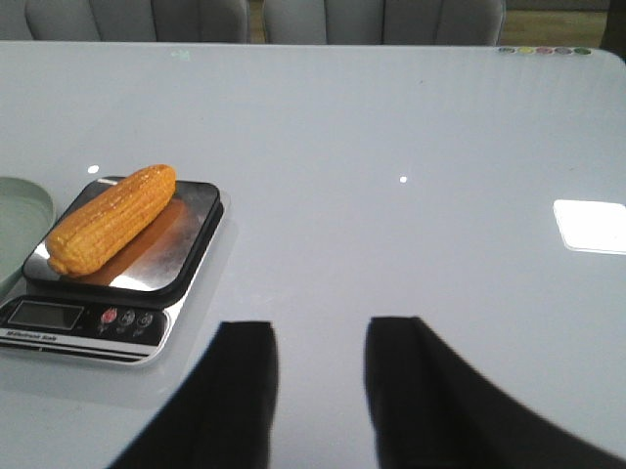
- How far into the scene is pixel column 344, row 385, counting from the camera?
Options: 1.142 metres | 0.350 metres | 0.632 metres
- 0.350 metres
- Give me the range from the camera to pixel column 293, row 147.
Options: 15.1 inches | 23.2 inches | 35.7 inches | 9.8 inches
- 23.2 inches
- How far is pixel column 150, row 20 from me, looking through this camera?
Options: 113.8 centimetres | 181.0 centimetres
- 113.8 centimetres
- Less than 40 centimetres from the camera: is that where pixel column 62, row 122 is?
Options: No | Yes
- No
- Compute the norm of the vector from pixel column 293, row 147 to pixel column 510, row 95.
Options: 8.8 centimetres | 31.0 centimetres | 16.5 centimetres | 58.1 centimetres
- 31.0 centimetres
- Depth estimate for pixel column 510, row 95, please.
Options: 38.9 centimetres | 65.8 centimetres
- 65.8 centimetres
